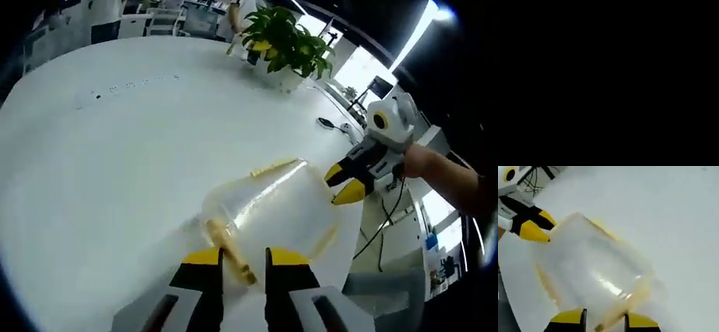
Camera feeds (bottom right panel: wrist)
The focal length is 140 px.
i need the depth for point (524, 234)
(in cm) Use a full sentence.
The camera is separated from point (524, 234) by 18.0 centimeters.
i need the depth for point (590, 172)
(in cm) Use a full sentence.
The camera is separated from point (590, 172) by 49.2 centimeters.
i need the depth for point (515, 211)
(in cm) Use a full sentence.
The camera is separated from point (515, 211) by 21.8 centimeters.
